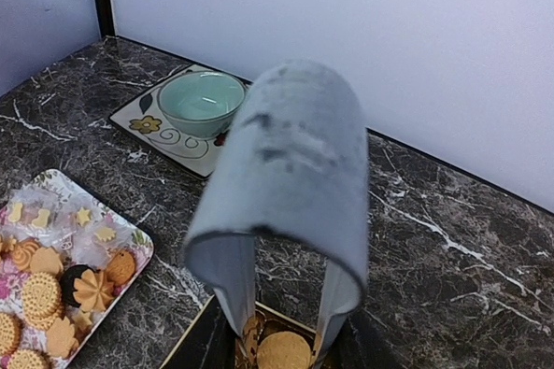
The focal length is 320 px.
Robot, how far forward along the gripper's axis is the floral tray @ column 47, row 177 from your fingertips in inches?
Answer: 9.1
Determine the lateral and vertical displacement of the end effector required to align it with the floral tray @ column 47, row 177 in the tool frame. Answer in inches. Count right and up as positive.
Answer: -12.5, -4.0
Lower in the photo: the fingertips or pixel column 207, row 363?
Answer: pixel column 207, row 363
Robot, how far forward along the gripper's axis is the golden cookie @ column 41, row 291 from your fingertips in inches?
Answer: 3.2
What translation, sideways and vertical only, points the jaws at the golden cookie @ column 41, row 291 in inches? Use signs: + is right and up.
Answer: -9.2, -5.5
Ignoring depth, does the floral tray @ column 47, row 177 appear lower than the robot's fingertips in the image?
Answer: no
